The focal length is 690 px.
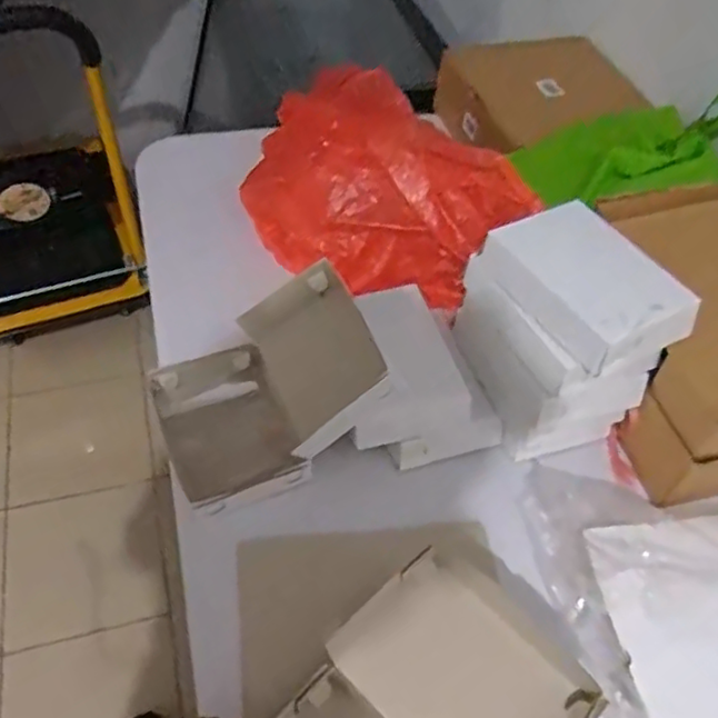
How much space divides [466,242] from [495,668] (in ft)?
1.443

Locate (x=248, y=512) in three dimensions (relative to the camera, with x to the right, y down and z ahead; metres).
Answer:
(-0.105, 0.146, 0.652)

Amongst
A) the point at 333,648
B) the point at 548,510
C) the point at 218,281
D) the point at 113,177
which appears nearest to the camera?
the point at 333,648

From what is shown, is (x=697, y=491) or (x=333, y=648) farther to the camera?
(x=697, y=491)

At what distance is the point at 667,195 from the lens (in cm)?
74.5

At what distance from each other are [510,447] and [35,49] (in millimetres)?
928

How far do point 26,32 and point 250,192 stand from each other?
0.466m

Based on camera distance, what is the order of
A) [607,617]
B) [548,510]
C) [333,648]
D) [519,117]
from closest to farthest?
[333,648] → [607,617] → [548,510] → [519,117]

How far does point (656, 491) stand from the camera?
67.6 cm

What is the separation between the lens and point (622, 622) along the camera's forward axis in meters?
0.604

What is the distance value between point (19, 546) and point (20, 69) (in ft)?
2.825

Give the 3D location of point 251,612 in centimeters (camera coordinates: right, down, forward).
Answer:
(-9.8, 23.1, 62.5)

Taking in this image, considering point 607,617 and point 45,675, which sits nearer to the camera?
point 607,617

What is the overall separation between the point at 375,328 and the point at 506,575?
268 millimetres

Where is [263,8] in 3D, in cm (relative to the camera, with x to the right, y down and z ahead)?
(-20.8, -76.9, 150.6)

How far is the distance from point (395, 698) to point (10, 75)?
107.3 cm

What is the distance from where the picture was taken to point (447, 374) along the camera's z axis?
0.650 m

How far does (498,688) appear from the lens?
53.3cm

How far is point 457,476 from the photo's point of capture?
70.0 centimetres

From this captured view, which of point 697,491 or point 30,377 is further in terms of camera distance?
point 30,377

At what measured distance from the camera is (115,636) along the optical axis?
1245 millimetres

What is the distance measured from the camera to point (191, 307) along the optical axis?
864 millimetres

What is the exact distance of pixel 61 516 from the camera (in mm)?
1340
